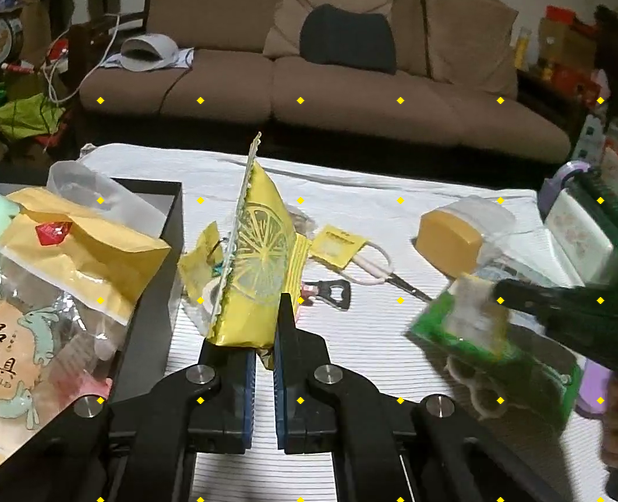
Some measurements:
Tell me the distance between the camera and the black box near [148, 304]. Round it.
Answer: 22 centimeters
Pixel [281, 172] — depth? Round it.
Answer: 56 centimeters
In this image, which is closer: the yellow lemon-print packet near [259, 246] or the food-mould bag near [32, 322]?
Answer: the yellow lemon-print packet
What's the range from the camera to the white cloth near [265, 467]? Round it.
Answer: 25 centimeters
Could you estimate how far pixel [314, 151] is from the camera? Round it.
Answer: 109 centimeters
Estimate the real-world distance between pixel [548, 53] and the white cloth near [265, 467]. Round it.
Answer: 239 centimeters
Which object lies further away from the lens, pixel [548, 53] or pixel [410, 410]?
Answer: pixel [548, 53]
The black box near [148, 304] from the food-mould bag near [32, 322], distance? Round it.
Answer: 8 centimeters
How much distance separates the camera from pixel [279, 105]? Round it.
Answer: 99 centimeters
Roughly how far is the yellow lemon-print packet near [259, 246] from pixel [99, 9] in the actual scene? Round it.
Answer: 188 centimeters
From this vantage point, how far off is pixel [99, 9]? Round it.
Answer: 123 centimeters
